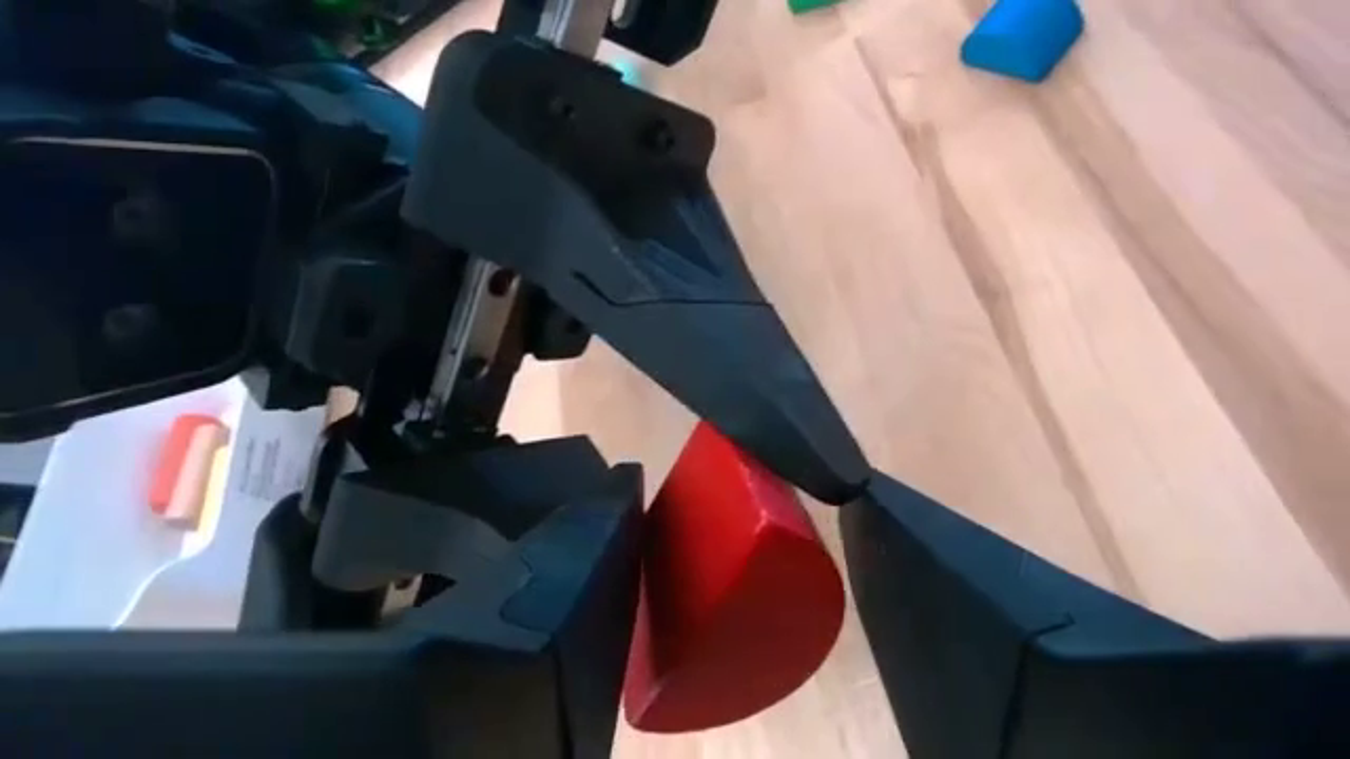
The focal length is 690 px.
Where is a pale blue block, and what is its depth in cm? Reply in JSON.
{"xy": [1024, 34], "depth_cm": 26.7}
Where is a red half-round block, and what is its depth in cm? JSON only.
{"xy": [743, 587], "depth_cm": 8.0}
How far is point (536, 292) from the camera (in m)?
0.15
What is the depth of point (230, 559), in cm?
33.2
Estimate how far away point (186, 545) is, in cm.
43.4
